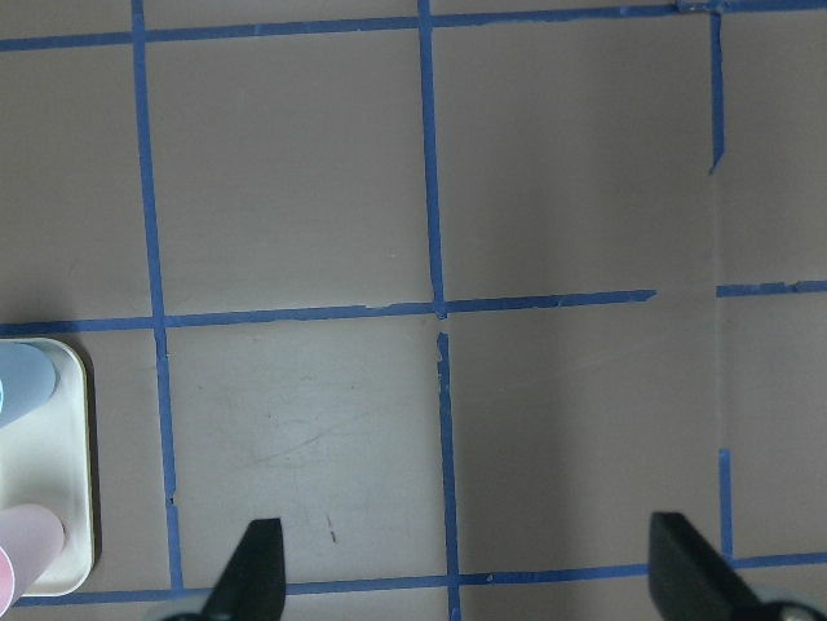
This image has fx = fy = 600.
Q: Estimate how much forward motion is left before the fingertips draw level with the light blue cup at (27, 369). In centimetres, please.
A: The light blue cup at (27, 369): 30.6 cm.
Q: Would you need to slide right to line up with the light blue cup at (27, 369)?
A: No
